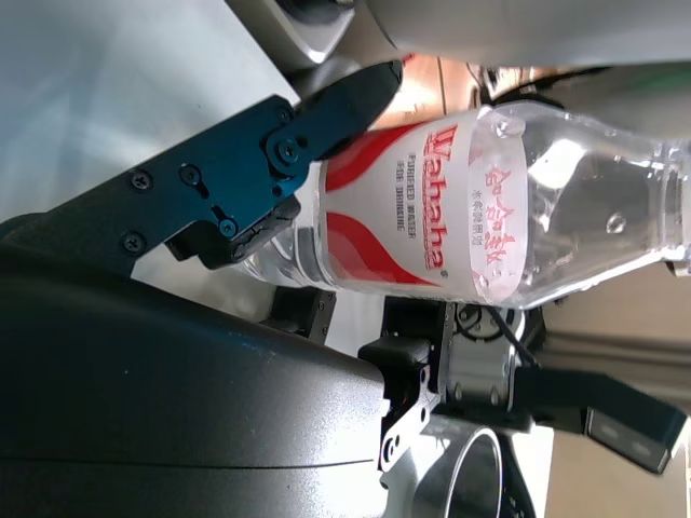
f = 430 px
> What's the range from the camera to pixel (539, 384) (millimetres)?
The camera is 256 millimetres from pixel (539, 384).
> Looking at this photo, what's the depth of pixel (606, 416) (millimetres)?
234 millimetres.
> How far back is pixel (530, 393) relative to pixel (668, 422), as seen by the camera (millimetres)?
It's 38 millimetres farther away.
> Along the viewing direction, how far away is pixel (669, 439) (millimetres)?
Pixel (669, 439) sits about 217 millimetres away.
> Looking at this photo, what's the depth of pixel (256, 72) (millimetres)?
Depth: 183 millimetres.
> Depth estimate for pixel (97, 175), please. Give it in millimetres.
Estimated at 133 millimetres.
> Could you tell me how far apart pixel (606, 416) and pixel (530, 393) really are (millimetres)?
I get 41 millimetres.
